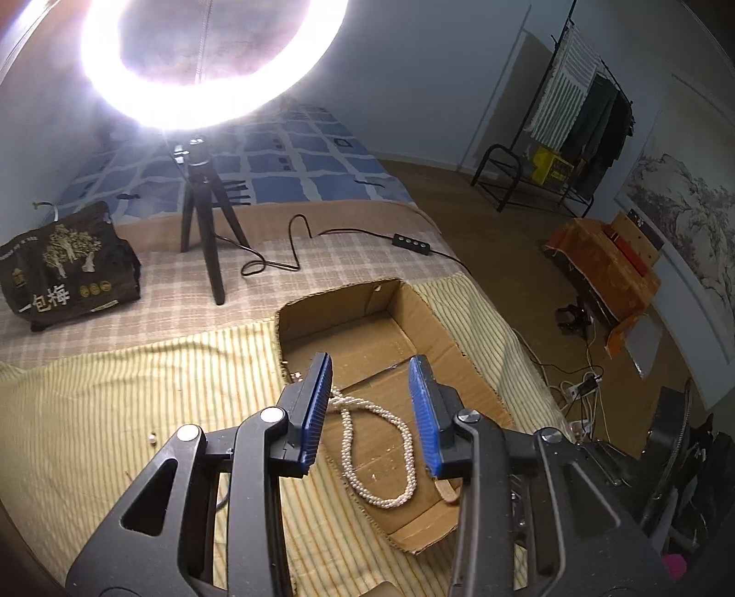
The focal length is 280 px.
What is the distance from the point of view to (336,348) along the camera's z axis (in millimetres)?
324

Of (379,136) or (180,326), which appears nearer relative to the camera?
(180,326)

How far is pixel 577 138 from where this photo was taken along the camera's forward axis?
4.877 ft

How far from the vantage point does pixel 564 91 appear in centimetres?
117.3

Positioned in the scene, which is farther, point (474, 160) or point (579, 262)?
point (474, 160)

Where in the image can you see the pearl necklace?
(375,453)

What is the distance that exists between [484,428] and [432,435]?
0.62 inches

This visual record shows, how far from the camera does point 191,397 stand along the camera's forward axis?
0.784ft

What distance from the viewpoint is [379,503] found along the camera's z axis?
21.1 centimetres

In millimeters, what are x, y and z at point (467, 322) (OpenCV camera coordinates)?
(150, 49, 407)

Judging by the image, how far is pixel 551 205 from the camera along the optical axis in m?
2.294

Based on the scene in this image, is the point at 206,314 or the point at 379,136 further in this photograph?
the point at 379,136

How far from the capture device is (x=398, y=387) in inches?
12.25

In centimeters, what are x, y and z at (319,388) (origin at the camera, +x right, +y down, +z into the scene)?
(-1.7, 3.4, 9.3)

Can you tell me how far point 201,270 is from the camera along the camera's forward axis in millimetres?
357

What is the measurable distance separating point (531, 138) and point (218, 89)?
7.934ft

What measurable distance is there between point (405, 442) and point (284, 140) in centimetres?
89.5

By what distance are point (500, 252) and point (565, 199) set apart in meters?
2.138
